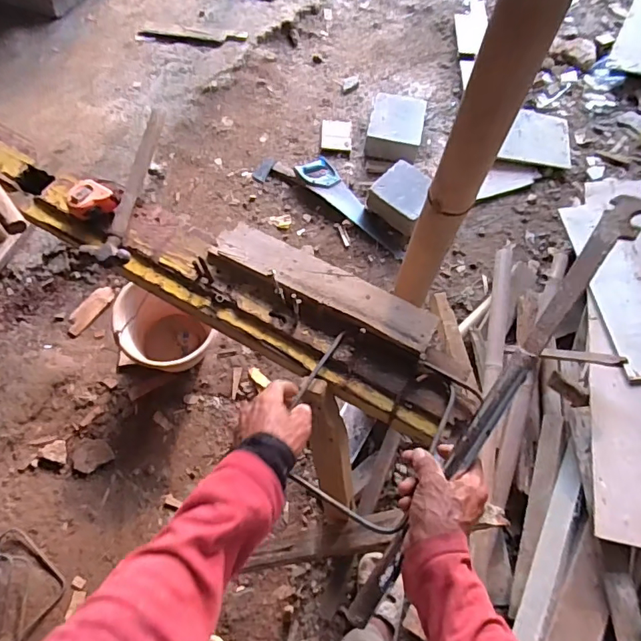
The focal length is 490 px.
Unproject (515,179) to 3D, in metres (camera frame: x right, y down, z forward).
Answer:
(0.781, -0.566, 1.961)

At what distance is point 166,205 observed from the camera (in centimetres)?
183.1

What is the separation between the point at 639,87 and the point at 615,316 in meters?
1.529

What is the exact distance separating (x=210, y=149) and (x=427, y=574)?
1877mm

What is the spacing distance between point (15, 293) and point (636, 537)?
188.1 cm

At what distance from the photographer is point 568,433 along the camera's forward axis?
1.298 metres

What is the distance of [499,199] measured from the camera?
1.952 meters

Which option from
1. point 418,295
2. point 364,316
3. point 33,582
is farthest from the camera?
point 33,582

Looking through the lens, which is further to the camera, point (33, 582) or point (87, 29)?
point (87, 29)

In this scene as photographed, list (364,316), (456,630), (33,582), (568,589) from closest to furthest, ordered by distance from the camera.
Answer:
(456,630)
(364,316)
(568,589)
(33,582)

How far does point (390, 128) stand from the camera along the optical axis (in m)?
1.957

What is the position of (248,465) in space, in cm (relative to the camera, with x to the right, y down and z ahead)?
(-6.4, 12.8, 43.3)

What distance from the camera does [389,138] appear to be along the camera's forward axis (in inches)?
77.36

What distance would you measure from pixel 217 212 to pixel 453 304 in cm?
93.3

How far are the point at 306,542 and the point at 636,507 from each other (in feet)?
2.470

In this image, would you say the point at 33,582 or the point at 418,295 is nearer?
the point at 418,295

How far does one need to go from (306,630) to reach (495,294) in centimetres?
111.0

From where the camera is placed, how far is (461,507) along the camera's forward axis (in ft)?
1.603

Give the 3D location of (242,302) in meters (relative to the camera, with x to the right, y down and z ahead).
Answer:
(-0.109, -0.025, 0.686)

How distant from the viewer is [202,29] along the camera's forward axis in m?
2.326

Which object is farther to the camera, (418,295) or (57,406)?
(57,406)

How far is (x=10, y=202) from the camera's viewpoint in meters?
0.750

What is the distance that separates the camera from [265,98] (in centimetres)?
216.5
